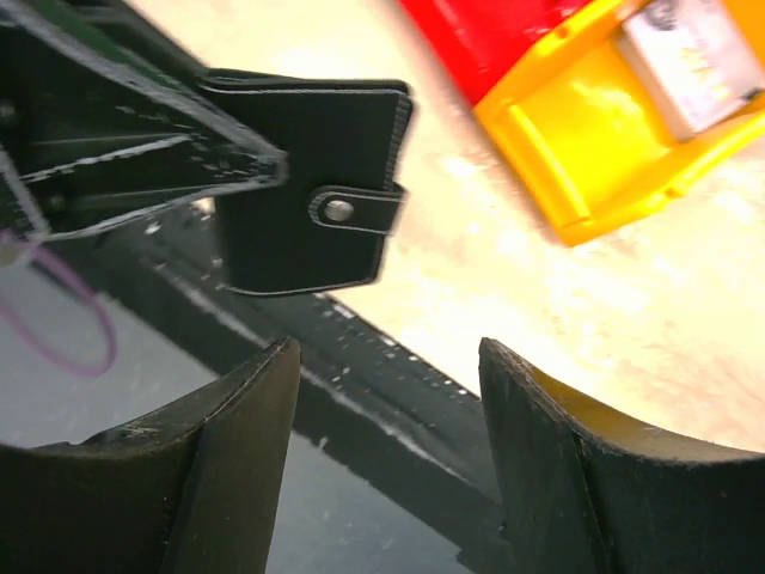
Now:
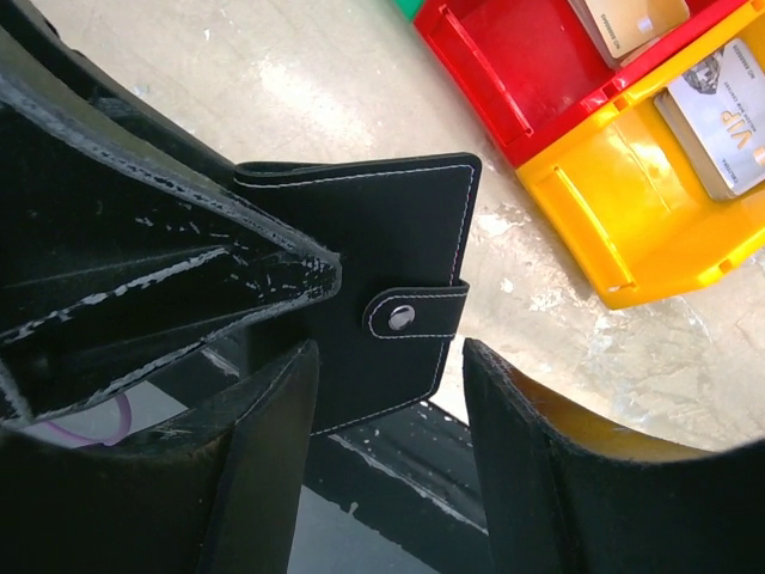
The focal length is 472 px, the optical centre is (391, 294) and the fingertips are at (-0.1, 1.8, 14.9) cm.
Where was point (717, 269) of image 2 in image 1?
[664, 196]
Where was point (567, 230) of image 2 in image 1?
[525, 168]
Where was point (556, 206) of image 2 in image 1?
[514, 143]
